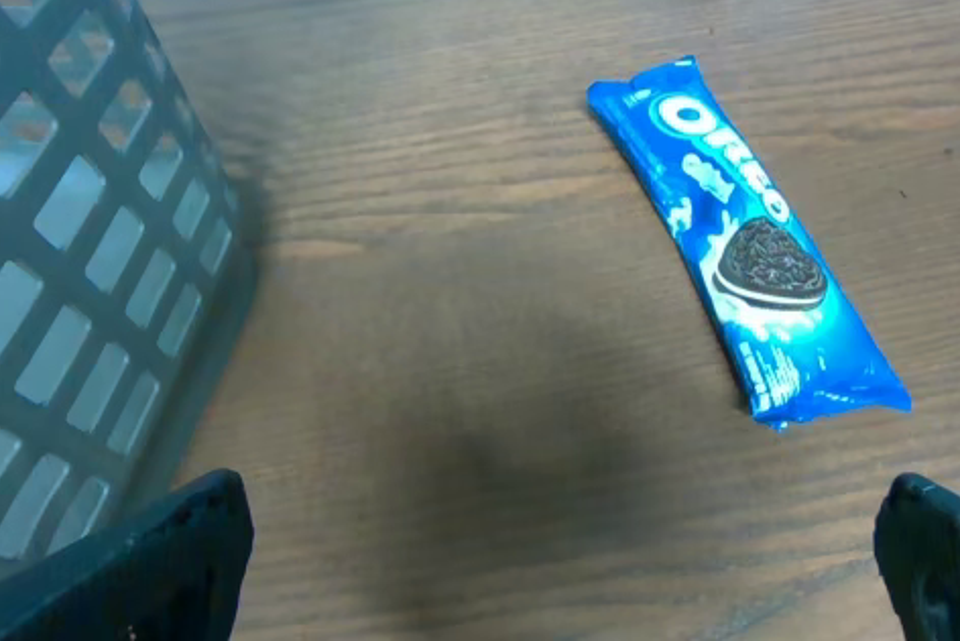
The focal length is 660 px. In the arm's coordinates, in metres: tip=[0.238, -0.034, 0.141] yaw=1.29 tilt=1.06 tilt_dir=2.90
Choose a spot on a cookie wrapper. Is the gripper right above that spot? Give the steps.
Cookie wrapper: at (808, 363)
Where the gripper would land: (584, 635)
Gap right in the picture ≈ 0.085 m
Gap up in the picture ≈ 0.086 m
Picture right, in the arm's axes = (cos(yaw), sin(yaw)) = (cos(1.29), sin(1.29)) = (0.277, 0.961)
Picture up, in the arm's axes = (-sin(yaw), cos(yaw)) = (-0.961, 0.277)
Move = gap right · picture right + gap up · picture up = 0.085 · (0.277, 0.961) + 0.086 · (-0.961, 0.277) = (-0.059, 0.106) m
New position = tip + move = (0.238, -0.034) + (-0.059, 0.106) = (0.179, 0.072) m
Length of the move = √((-0.059)² + 0.106²) = 0.121 m
Lined up (within 0.02 m)? 0.121 ≥ 0.02, so no
